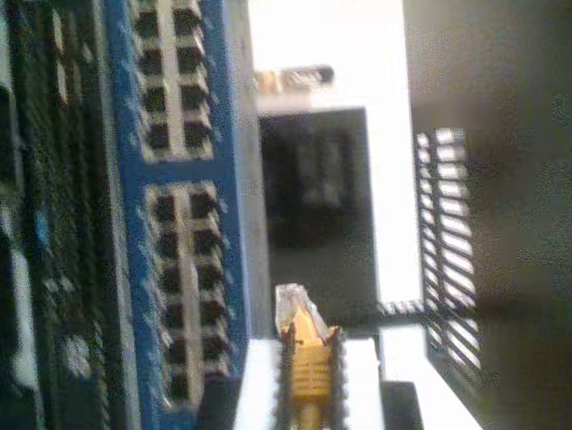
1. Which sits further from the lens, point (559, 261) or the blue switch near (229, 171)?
point (559, 261)
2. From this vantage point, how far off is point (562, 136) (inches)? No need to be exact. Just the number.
12
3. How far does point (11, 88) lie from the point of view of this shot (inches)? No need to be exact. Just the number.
9
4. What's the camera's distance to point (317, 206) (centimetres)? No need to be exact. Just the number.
81
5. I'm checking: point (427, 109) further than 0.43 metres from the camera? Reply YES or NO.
YES.
